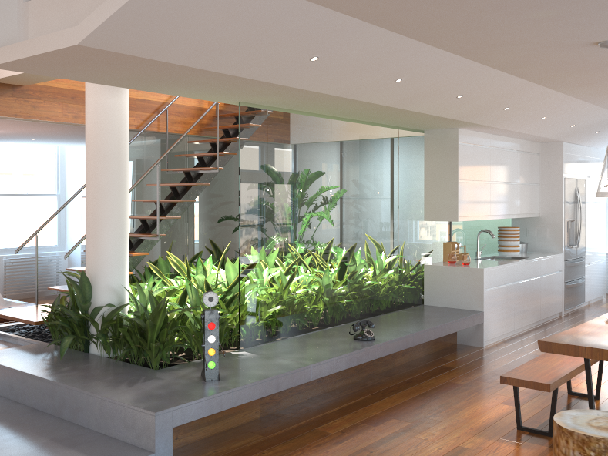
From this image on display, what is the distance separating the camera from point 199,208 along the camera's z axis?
818 cm

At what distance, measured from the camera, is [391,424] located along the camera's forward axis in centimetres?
472

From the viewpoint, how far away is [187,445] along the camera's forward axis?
13.9 feet

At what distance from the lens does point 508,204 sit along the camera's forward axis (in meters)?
8.33

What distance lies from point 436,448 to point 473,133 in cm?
415

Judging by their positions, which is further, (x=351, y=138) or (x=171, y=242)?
(x=171, y=242)

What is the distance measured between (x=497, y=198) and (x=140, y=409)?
18.0 feet

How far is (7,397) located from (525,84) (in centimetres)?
480

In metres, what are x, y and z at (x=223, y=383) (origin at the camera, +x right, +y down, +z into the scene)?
(-0.51, 0.97, 4.28)

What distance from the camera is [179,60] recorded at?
3658 mm

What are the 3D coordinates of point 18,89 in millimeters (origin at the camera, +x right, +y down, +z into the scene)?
(-2637, -1275, 6147)

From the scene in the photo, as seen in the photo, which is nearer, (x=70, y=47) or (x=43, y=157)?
(x=70, y=47)

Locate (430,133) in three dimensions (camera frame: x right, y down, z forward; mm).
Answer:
(1360, -1019, 7410)

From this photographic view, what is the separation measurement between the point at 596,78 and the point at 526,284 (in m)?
2.98

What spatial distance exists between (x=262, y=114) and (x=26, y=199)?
251 inches

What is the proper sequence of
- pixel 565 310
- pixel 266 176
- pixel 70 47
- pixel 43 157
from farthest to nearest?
pixel 43 157, pixel 565 310, pixel 266 176, pixel 70 47

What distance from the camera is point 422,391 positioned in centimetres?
550

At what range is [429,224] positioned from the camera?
7.62 meters

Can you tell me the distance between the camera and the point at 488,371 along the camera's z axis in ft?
20.2

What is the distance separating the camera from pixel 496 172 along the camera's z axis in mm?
8037

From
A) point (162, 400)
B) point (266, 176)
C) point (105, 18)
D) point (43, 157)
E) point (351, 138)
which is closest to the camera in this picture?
point (105, 18)

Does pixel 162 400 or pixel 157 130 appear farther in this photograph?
pixel 157 130

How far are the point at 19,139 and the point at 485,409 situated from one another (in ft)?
23.8
